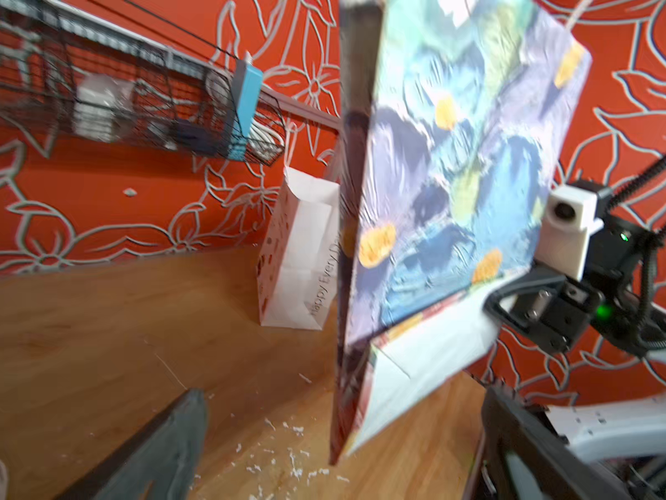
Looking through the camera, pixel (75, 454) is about 32.6 cm away.
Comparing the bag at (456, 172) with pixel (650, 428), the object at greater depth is pixel (650, 428).
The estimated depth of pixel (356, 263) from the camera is 12.9 cm.
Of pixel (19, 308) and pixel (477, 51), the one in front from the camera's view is pixel (477, 51).
